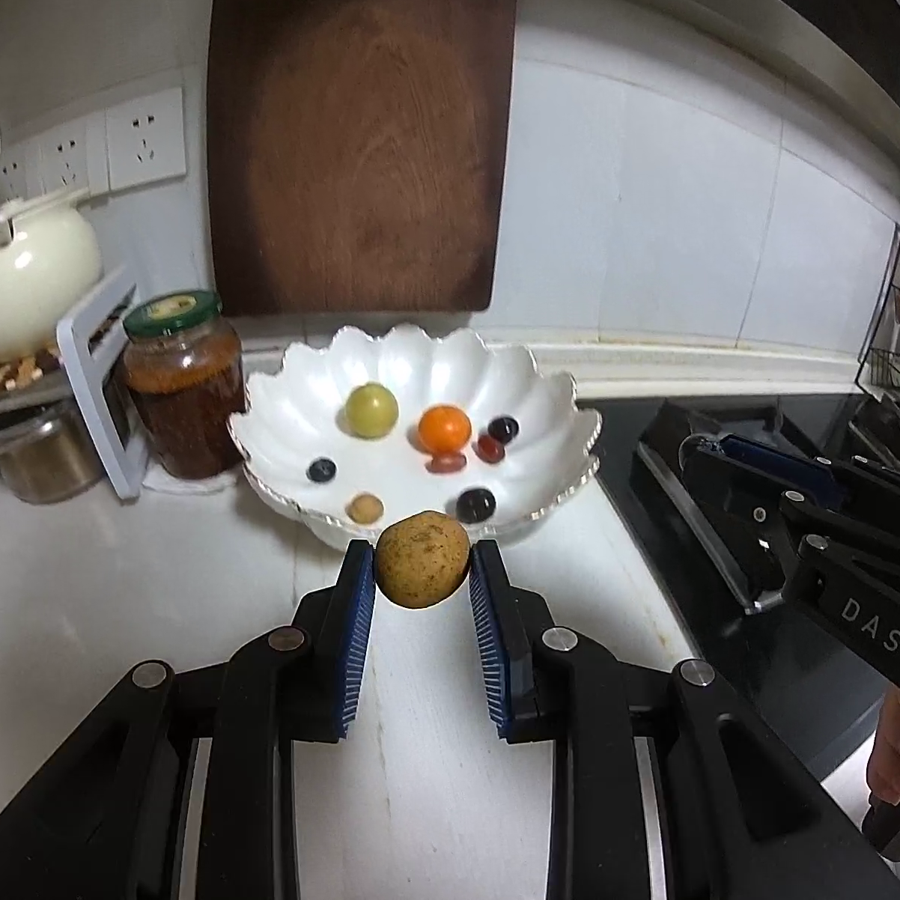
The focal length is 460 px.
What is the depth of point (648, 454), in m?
0.397
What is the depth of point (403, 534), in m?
0.114
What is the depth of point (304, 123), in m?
0.317
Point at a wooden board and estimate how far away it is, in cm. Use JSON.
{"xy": [358, 76], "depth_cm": 29.9}
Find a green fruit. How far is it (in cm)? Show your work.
Pixel: (371, 411)
Edge pixels: (371, 382), (371, 438)
Size in the image = 438 - 382 = 56 px
Actual size ≈ 4.8 cm
Distance = focal length · actual size / size in the image = 460 · 4.8 / 56 = 39.4 cm
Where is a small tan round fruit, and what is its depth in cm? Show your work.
Pixel: (420, 549)
Edge pixels: (422, 512), (422, 607)
Size in the image = 607 - 512 = 95 px
Actual size ≈ 2.5 cm
Distance = focal length · actual size / size in the image = 460 · 2.5 / 95 = 12.1 cm
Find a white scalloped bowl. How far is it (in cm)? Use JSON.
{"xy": [291, 421], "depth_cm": 39.3}
